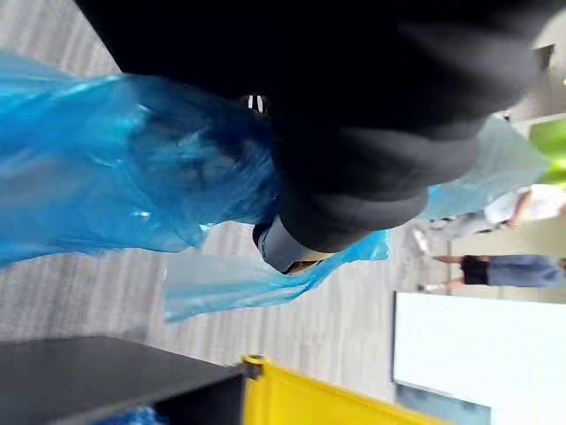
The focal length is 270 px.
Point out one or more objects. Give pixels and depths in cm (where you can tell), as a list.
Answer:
- bag [106,177]: 10.2 cm
- person [495,268]

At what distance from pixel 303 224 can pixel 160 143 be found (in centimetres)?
5.1

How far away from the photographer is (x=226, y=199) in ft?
0.365

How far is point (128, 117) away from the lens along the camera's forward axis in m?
0.078

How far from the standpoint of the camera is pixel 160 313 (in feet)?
2.066

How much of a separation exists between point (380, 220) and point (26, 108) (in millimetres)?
118

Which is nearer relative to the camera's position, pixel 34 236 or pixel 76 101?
pixel 76 101

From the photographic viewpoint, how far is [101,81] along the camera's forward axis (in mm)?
81

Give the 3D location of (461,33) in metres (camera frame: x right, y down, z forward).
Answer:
(0.025, -0.027, 0.039)

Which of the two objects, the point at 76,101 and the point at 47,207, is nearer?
the point at 76,101

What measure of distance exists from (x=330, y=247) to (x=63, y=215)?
118mm

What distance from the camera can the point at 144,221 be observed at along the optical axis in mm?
125

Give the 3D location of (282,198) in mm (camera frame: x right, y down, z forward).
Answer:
(-2, -7, 86)

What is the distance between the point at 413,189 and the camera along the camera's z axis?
6.4 centimetres

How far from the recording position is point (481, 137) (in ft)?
0.319

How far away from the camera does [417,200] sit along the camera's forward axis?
73mm
